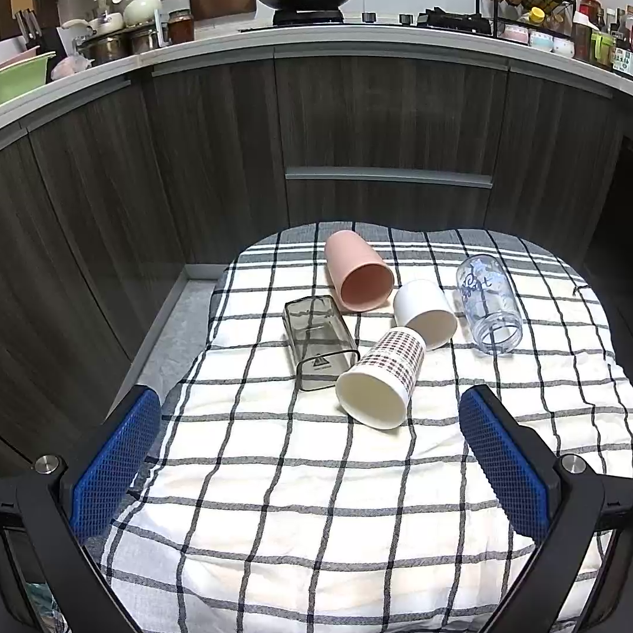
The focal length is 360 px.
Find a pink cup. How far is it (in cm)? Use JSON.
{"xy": [341, 251], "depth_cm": 46.6}
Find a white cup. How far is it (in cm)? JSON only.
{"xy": [420, 304], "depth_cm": 38.1}
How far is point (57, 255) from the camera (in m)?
0.601
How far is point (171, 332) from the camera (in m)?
1.085
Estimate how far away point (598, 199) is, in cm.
83.6
